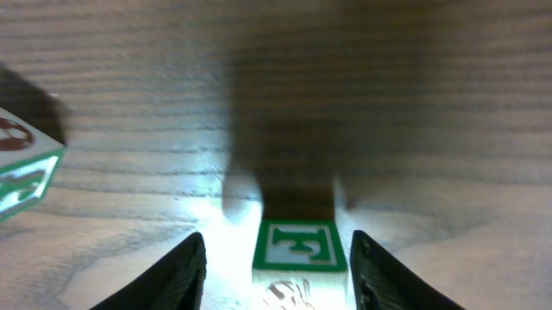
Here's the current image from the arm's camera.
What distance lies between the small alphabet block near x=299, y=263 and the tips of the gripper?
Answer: 1.2 centimetres
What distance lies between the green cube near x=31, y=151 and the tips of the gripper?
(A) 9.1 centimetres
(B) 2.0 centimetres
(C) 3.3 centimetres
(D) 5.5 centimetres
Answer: A
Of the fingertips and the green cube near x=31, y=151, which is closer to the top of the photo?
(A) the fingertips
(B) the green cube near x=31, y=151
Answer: B
